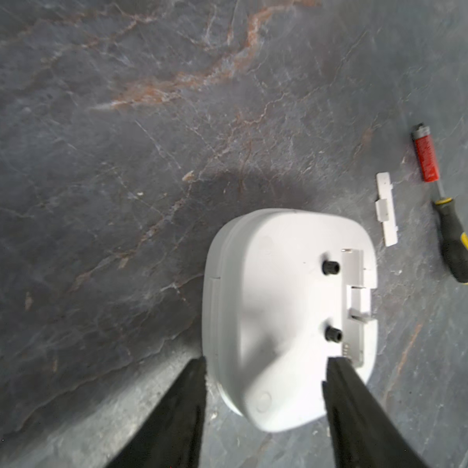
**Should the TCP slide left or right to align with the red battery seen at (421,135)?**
right

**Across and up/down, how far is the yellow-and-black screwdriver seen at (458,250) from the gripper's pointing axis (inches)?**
7.6 in to the right, then 1.9 in down

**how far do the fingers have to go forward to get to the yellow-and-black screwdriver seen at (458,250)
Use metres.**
approx. 0.158 m

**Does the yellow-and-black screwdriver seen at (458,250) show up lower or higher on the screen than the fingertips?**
higher

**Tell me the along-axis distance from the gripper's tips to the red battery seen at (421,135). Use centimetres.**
approx. 19.1 cm

